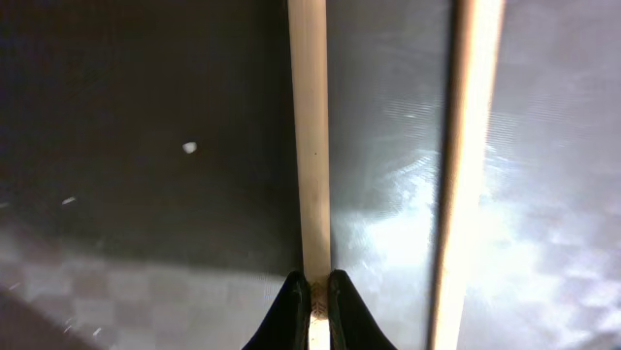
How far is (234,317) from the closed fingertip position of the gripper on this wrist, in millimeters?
33

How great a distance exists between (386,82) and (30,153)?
9.4 centimetres

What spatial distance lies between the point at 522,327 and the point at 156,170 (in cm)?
13.7

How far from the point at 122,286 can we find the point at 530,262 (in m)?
0.13

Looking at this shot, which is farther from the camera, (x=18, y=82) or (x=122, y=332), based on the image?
(x=122, y=332)

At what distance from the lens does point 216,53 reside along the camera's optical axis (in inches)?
2.90

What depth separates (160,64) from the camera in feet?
0.24

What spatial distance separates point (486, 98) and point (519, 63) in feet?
0.04

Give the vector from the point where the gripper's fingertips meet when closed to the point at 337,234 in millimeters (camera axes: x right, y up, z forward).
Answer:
(8, 16, 0)

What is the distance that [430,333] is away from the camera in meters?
0.12

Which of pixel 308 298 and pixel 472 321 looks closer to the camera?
pixel 308 298

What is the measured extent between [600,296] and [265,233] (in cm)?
12.0

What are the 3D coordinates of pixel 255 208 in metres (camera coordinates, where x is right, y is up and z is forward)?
(-0.016, -0.009, 0.091)

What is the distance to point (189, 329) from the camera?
0.361 ft

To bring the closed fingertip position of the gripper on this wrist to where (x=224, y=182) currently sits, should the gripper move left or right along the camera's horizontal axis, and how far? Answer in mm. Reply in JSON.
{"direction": "left", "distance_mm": 23}

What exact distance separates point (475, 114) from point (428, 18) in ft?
0.09

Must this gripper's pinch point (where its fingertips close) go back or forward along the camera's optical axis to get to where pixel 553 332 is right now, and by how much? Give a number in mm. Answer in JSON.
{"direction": "forward", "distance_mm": 23}

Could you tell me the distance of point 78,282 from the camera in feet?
0.33

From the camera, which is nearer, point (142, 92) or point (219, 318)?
point (142, 92)

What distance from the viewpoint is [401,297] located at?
107 mm

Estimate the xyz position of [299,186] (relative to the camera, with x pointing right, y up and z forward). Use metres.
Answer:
(-0.004, -0.003, 0.087)

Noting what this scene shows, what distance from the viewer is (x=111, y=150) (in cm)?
8.2

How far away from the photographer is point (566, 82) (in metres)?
0.08

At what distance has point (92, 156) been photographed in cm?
8.3

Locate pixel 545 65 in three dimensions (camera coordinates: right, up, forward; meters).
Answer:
(0.058, 0.027, 0.077)
